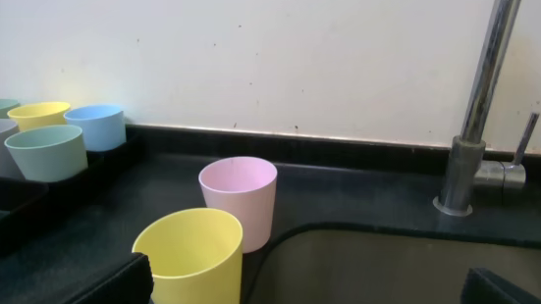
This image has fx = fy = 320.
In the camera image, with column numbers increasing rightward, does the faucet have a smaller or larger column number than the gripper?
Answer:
larger
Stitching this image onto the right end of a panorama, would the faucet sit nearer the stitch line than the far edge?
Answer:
no
